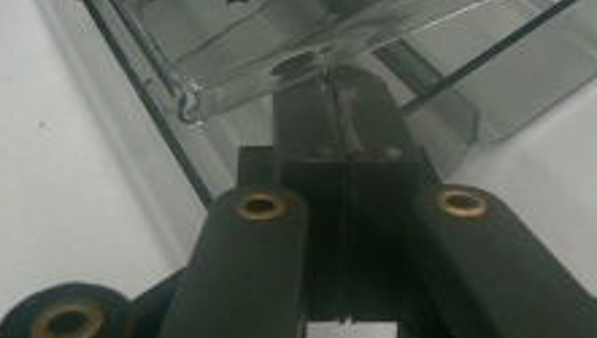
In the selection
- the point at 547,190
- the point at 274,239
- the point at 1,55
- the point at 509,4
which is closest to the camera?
the point at 274,239

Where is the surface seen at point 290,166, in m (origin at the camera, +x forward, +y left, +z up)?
(0.082, 0.001, 0.001)

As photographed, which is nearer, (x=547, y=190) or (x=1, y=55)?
(x=547, y=190)

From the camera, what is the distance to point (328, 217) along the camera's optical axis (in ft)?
0.273

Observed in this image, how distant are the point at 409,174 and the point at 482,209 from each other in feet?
0.037

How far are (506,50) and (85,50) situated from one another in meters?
0.143

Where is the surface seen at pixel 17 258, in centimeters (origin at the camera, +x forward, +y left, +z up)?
(16.4, 7.8, -2.5)

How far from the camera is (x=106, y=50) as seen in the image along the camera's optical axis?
19.7cm

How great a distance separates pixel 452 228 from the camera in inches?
2.75

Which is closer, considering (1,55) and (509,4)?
(509,4)

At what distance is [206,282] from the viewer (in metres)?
0.062

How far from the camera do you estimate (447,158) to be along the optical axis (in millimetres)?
146

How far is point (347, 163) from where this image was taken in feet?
0.266

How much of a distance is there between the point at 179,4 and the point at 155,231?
0.272 feet

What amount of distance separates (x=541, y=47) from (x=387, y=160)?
0.068m

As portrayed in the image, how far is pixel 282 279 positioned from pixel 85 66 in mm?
158

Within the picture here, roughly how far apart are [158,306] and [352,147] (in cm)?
3.5

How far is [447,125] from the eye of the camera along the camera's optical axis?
13.2cm

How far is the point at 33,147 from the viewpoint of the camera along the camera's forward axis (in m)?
0.183

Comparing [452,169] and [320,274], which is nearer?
[320,274]

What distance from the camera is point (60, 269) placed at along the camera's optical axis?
0.525ft

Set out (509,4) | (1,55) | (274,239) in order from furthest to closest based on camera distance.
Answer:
(1,55)
(509,4)
(274,239)

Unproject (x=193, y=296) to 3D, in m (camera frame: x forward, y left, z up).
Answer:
(0.060, 0.011, -0.013)
